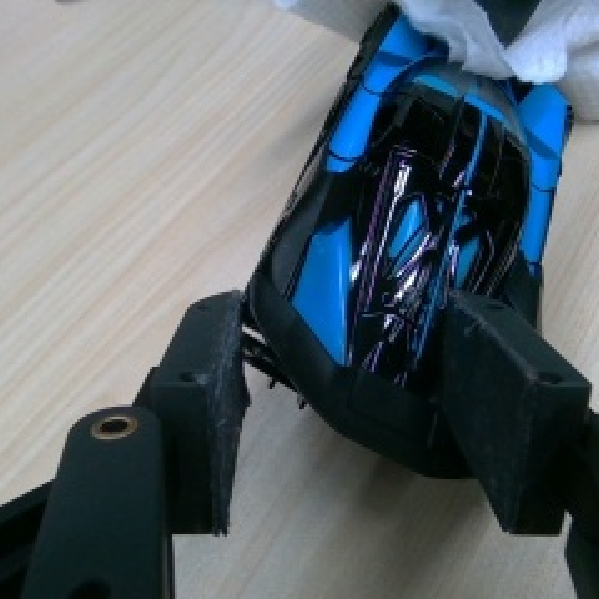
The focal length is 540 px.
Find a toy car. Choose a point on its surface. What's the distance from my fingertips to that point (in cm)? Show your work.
Where the fingertips would meet: pixel (343, 335), depth ≈ 11.4 cm
Toy car: pixel (415, 218), depth ≈ 10.6 cm
Ahead = object depth - fingertip depth = 10.6 - 11.4 = -0.8 cm
Right of the fingertips ≈ 1.3 cm
Down from the fingertips ≈ -2.3 cm
Straight-line distance = √(ahead² + right² + down²) = √((-0.8)² + 1.3² + (-2.3)²) = 2.8 cm
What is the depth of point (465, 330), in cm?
8.9
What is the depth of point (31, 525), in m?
0.064
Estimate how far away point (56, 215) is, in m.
0.225
